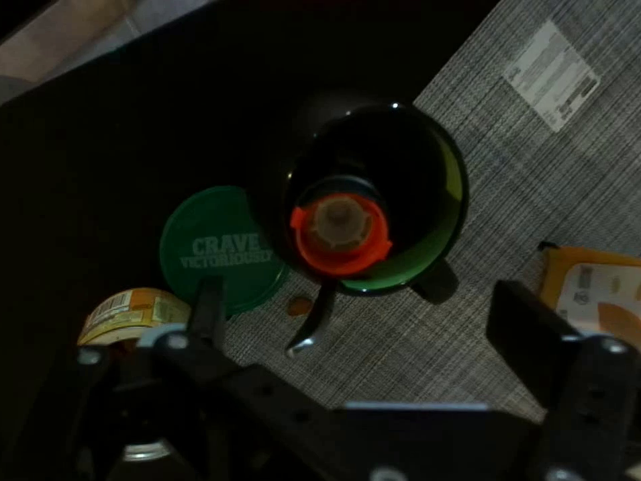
Input: To put a marker next to the green lid at [213, 242] on the side nearest the red lid at [338, 226], should it go on the right or left of the green lid at [213, 242] in the photo?
(A) right
(B) left
Output: (A) right
Input: Suppose the red lid at [338, 226] leans over sideways onto the green lid at [213, 242]. Which side of the red lid at [338, 226] should be propped, left or right, camera's view?
(A) left
(B) right
Output: (A) left
